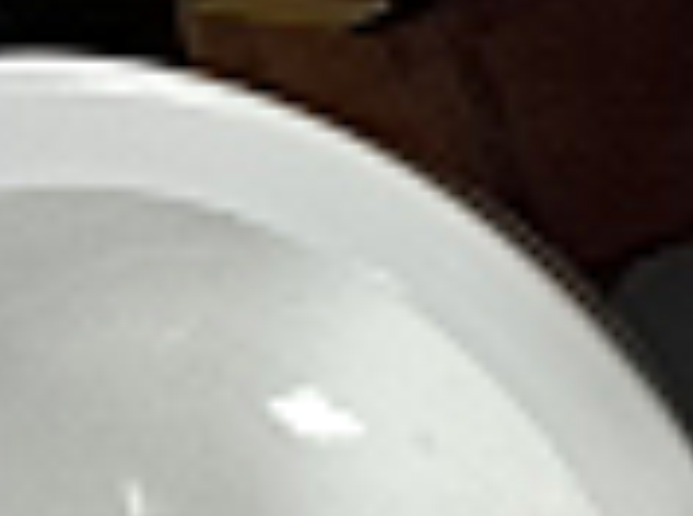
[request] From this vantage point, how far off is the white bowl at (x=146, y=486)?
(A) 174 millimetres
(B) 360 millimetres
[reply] (A)
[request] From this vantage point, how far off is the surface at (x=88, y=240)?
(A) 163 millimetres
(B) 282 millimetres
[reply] (A)
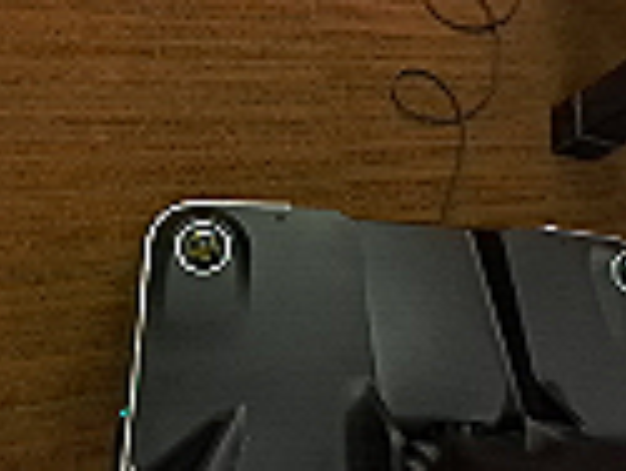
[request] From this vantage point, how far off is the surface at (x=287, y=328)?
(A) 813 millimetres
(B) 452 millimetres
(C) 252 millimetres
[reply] (B)
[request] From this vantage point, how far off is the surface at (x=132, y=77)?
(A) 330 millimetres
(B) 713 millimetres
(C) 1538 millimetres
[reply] (B)
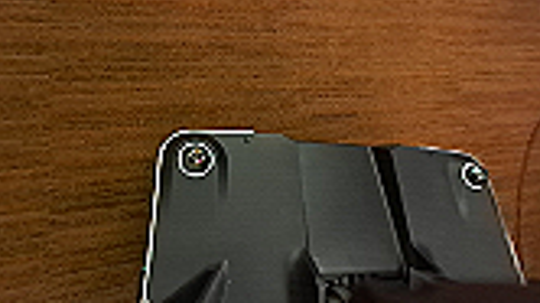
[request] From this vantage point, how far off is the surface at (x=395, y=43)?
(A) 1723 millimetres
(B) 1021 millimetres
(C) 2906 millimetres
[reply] (B)
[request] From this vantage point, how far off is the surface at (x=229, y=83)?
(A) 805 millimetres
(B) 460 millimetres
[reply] (A)
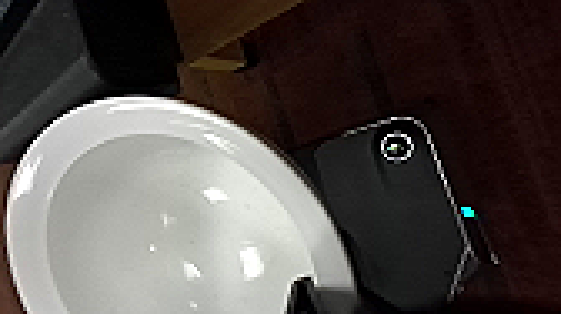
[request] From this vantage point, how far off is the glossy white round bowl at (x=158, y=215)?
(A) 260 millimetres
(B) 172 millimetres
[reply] (B)
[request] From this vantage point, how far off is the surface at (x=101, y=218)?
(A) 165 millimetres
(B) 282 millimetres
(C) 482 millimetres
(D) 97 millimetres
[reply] (A)
